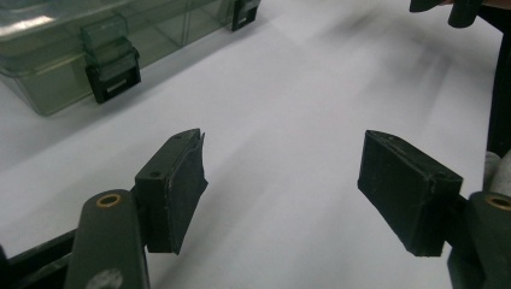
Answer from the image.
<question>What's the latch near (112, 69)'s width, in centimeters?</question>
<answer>~2.4 cm</answer>
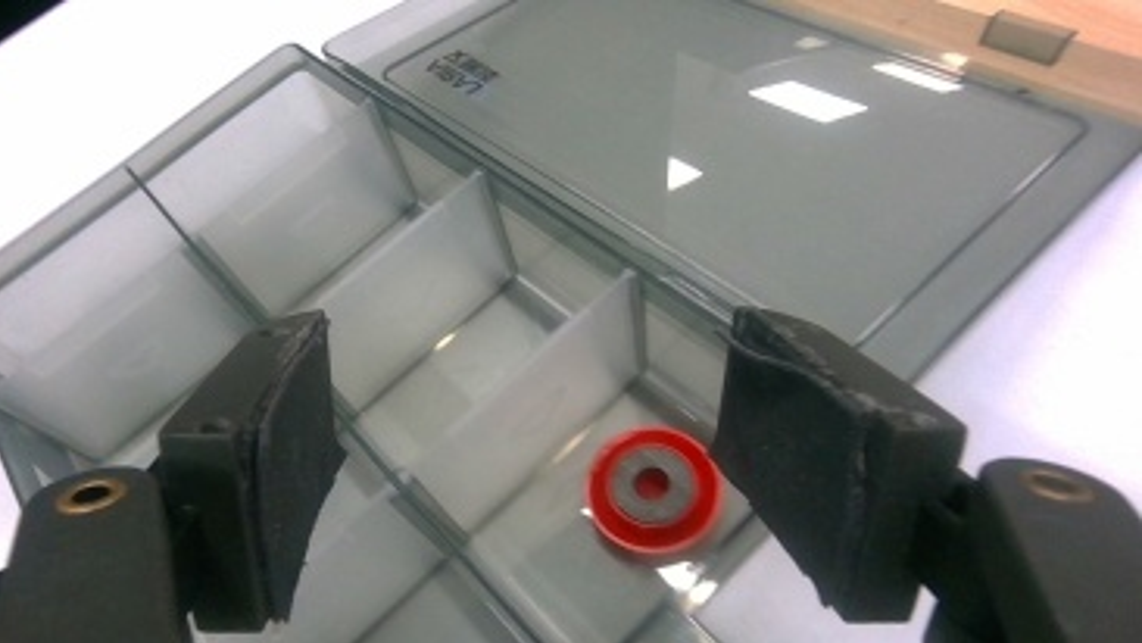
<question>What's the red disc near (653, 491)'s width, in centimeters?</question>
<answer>~2.7 cm</answer>
